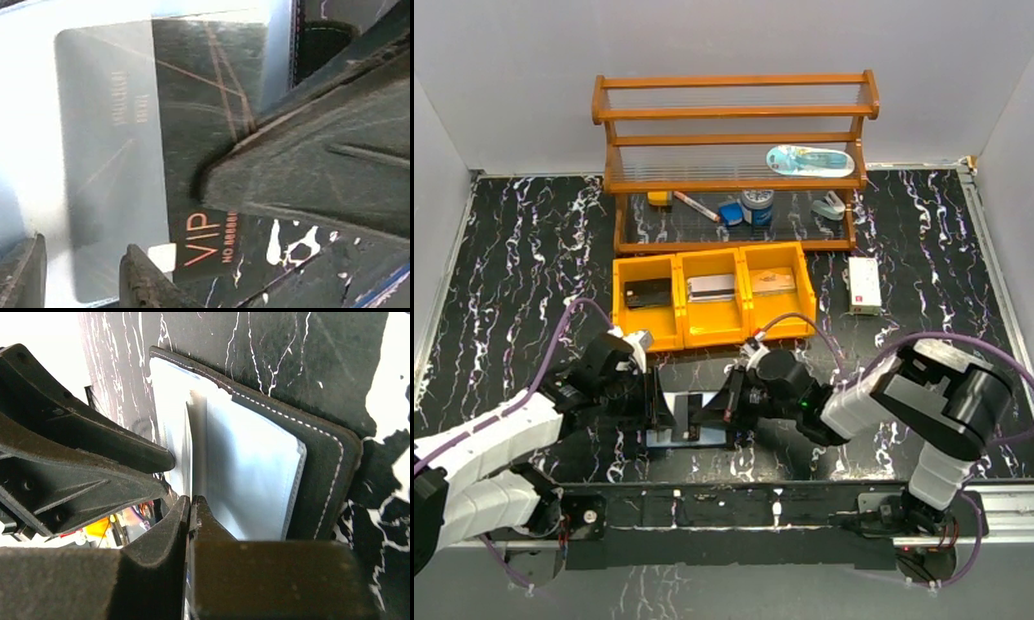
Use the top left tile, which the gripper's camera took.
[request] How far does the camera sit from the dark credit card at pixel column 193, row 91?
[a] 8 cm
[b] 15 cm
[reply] b
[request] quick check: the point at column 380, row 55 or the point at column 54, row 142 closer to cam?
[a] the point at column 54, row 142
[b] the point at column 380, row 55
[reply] a
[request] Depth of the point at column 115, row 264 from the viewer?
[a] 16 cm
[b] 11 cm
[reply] a
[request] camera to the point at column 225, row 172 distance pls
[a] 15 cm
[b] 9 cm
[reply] a
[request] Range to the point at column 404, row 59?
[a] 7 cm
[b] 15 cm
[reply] b
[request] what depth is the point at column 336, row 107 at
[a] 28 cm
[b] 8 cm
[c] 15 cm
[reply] c
